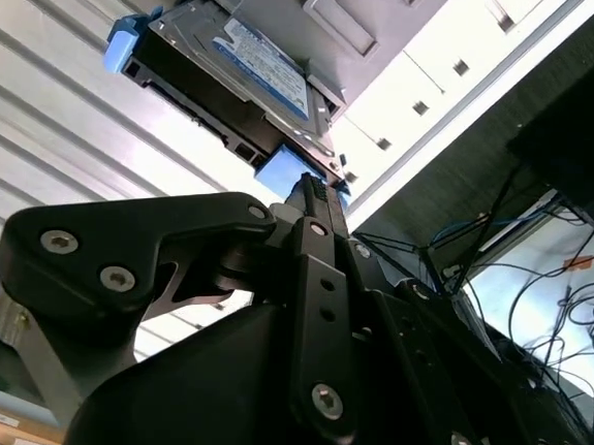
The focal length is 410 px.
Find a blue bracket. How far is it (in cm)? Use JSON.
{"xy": [131, 27], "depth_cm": 14.8}
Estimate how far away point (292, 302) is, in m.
0.087
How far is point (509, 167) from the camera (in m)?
1.237
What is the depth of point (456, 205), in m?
1.317
